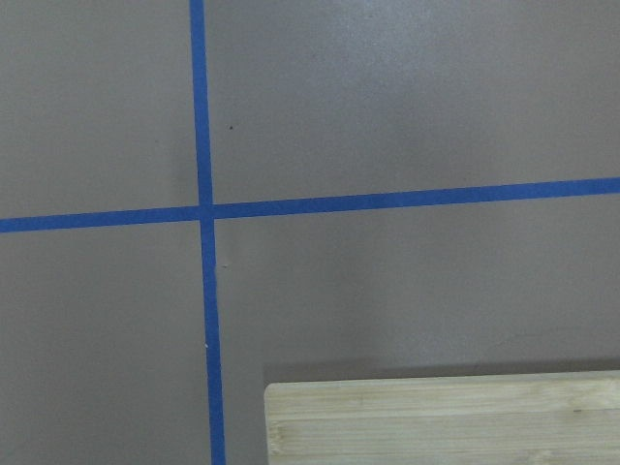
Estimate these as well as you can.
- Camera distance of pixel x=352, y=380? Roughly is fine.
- 12 inches.
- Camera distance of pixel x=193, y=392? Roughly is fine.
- 12 inches.
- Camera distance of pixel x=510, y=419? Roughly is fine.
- 11 inches.
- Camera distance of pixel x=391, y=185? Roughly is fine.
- 12 inches.
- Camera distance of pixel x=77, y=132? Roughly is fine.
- 13 inches.
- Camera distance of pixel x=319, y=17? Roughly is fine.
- 12 inches.
